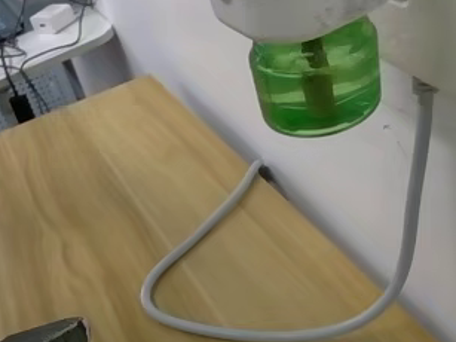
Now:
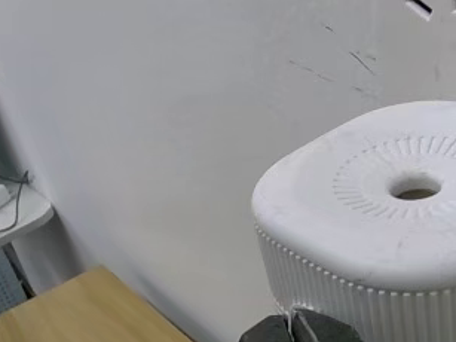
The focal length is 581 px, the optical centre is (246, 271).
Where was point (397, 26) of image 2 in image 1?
out of view
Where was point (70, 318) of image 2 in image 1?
[117, 114]
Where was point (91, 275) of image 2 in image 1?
[139, 82]
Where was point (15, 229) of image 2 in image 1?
[77, 46]
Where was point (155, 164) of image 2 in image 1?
out of view
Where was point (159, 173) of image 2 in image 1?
out of view
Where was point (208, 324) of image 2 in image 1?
[233, 122]
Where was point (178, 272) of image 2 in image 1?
[211, 73]
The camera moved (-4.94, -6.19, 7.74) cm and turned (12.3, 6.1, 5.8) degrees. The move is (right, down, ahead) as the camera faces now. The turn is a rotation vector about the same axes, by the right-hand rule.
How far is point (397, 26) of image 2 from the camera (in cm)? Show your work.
In image 1: out of view, so can't triangulate
Estimated depth ~ 14.5 cm
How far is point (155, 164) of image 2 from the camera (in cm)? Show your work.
In image 1: out of view, so can't triangulate
Estimated depth ~ 42.1 cm
